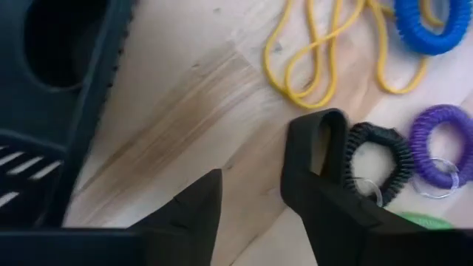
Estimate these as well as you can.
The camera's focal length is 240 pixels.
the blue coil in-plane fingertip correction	right by 8.9 cm, then up by 5.8 cm
